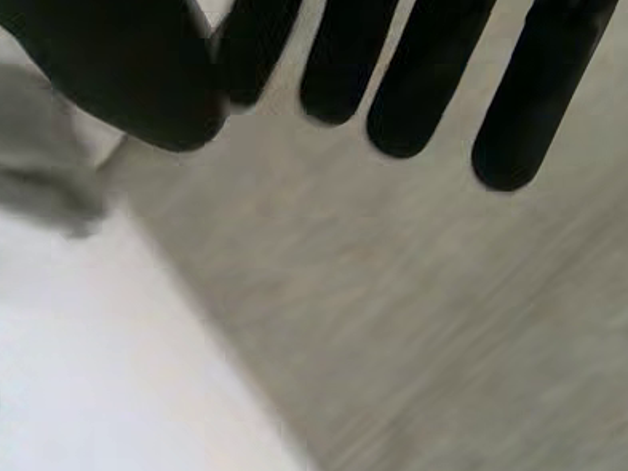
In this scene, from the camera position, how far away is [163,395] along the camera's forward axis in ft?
1.849

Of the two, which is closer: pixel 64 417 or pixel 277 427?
pixel 64 417

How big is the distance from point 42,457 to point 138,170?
2.028 feet

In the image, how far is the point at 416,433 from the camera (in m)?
0.694

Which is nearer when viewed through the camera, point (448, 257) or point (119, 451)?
point (119, 451)

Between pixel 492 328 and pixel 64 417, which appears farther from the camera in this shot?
pixel 492 328

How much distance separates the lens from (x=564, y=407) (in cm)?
62.7

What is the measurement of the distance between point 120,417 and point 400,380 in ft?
1.071

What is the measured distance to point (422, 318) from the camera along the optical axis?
2.334 ft

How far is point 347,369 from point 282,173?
10.59 inches

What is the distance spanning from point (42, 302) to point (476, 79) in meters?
0.519

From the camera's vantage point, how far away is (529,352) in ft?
2.135

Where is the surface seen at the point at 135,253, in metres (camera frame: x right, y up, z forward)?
(-0.211, -0.020, 0.743)

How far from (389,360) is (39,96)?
1.652ft

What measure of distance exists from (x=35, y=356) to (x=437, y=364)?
40.9cm

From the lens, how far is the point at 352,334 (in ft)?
2.459

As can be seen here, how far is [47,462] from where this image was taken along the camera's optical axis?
0.412m

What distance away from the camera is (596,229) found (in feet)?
2.087

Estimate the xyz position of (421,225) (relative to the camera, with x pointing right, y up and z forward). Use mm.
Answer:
(123, 12, 729)

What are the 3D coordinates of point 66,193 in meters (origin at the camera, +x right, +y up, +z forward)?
(-0.277, 0.047, 0.696)

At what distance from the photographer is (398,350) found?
0.719 m
